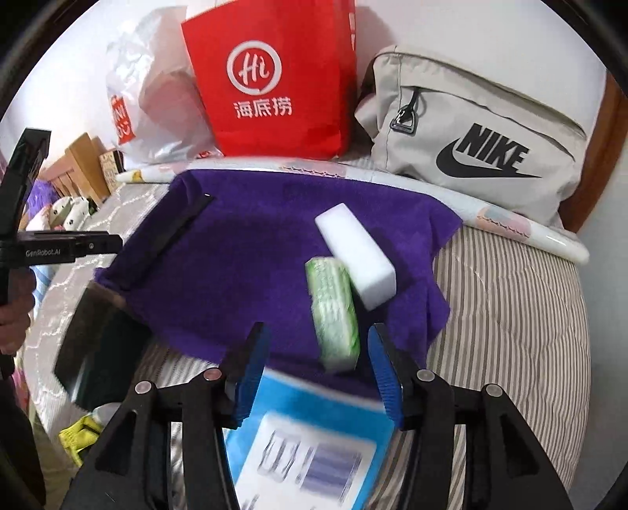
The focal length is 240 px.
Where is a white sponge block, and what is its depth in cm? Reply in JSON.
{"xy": [355, 255], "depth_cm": 17.1}
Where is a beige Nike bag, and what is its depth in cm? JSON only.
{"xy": [483, 137], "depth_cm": 19.9}
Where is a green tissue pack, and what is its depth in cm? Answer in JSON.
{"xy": [334, 310], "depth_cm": 14.8}
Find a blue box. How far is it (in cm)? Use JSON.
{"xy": [310, 443], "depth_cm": 10.3}
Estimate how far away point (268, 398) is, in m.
0.119
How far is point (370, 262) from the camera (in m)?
0.167
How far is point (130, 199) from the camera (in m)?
0.358
